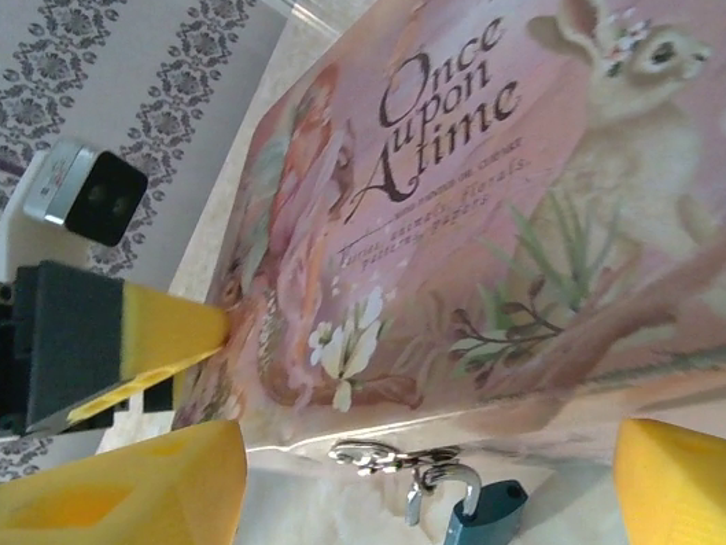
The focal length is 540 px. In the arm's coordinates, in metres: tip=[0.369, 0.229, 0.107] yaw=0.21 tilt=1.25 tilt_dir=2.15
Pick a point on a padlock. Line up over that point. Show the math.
Padlock: pixel (476, 536)
Spot straight below the gripper: (469, 457)
Offset right in the image: about -0.053 m
Offset up in the image: about -0.002 m
Image right, in the arm's axes = (cos(yaw), sin(yaw)) = (cos(0.21), sin(0.21)) = (0.978, 0.208)
Image up, in the arm's axes = (-sin(yaw), cos(yaw)) = (-0.208, 0.978)
Move = offset right * image right + offset up * image up = -0.053 * (0.978, 0.208) + (-0.002) * (-0.208, 0.978) = (-0.051, -0.013) m
New position = tip + move = (0.369, 0.229) + (-0.051, -0.013) = (0.318, 0.216) m
Length of the move = sqrt((-0.051)^2 + (-0.013)^2) = 0.053 m
Already lined up (within 0.02 m)? 0.053 >= 0.02, so no
